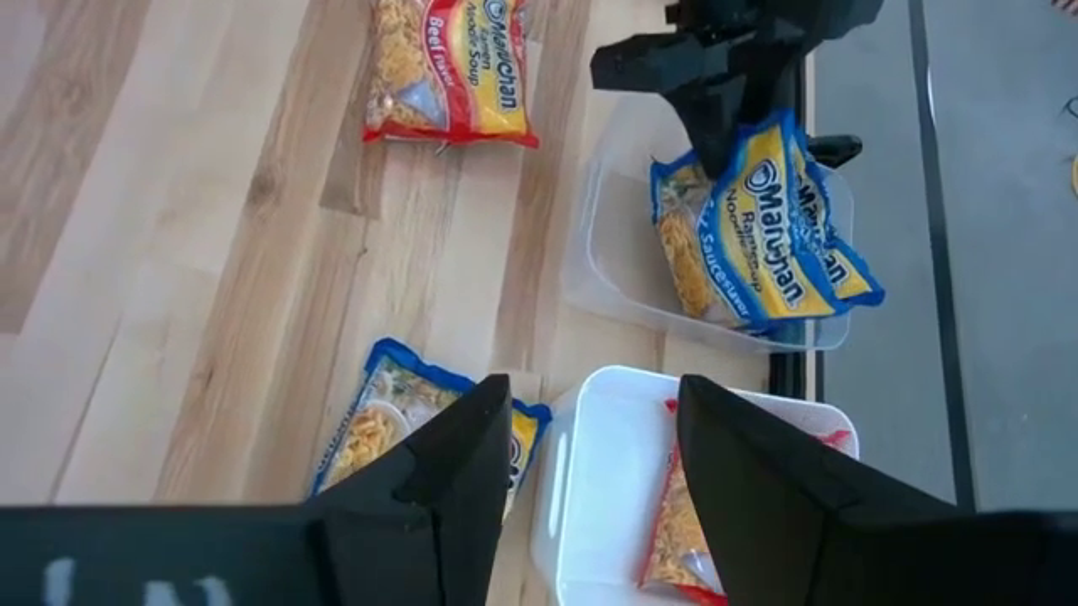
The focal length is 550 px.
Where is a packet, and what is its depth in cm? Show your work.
Pixel: (447, 78)
Edges: (375, 67), (525, 73)
Size in pixels = sqrt((525 - 375)^2 + (73 - 67)^2) = 150 px
Physical size ≈ 10.4 cm
Depth = focal length * physical size / size in pixels = 550 * 10.4 / 150 = 38.1 cm
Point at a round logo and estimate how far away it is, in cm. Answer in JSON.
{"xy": [762, 177], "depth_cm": 36.1}
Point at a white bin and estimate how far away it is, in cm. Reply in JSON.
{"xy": [608, 446], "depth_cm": 38.4}
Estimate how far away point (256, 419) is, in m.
0.33
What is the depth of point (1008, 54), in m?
2.05
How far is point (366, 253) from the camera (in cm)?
36.8
